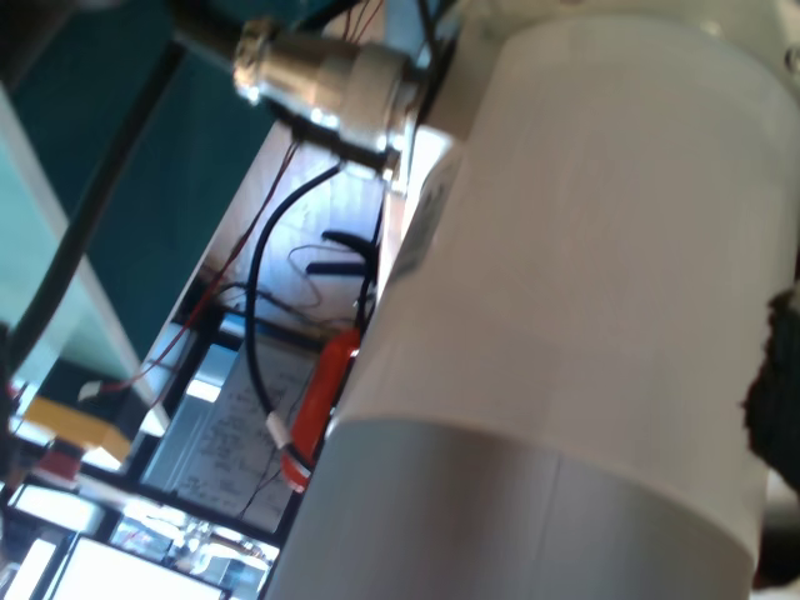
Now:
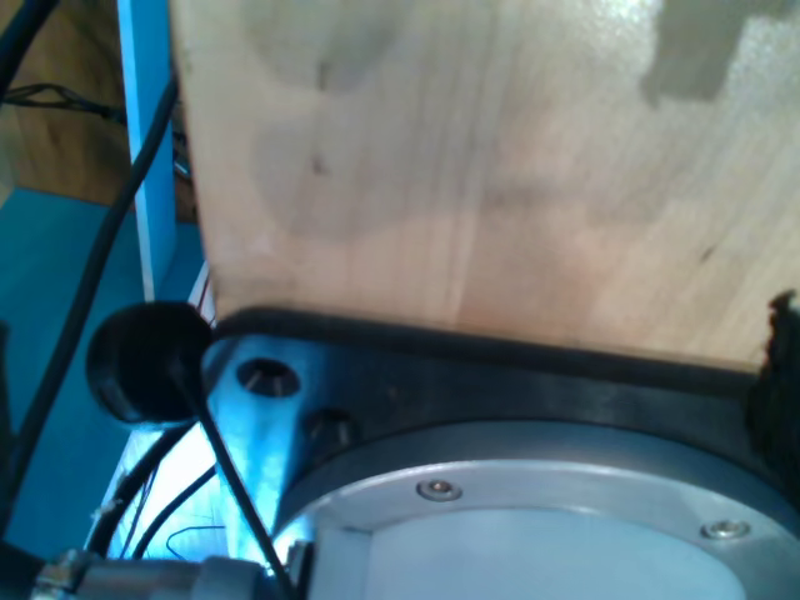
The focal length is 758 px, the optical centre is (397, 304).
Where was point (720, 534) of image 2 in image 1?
[799, 69]
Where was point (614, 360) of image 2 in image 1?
out of view
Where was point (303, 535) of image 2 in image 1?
[448, 32]
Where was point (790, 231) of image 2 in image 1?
out of view
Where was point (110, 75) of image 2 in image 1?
out of view
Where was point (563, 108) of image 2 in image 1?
out of view
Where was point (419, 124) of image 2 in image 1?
out of view
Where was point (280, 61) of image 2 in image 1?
out of view
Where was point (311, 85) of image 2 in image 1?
out of view
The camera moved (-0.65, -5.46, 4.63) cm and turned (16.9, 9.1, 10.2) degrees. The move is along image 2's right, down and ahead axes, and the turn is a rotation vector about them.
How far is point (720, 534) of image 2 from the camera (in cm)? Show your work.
Match in image 1: (799, 69)
Lens distortion: small
Without the rotation = (799, 69) rotated by (-16.9, -9.1, -10.2) degrees = (616, 257)
Parallax in y = 257 - 534 = -277 px
Pixels from centre = 257 - 304 = -47 px
Depth = (focal length · move down - pixels from centre · move ahead) / parallax = (758 · (-5.46) - (-47) · 4.63) / (-277) = (-4138.68 - (-217.61)) / (-277) = -3921.07 / (-277) = 14.2 cm
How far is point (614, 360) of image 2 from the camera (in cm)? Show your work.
Match in image 1: out of view, so can't triangulate
Depth by eye ≈ 12.8 cm
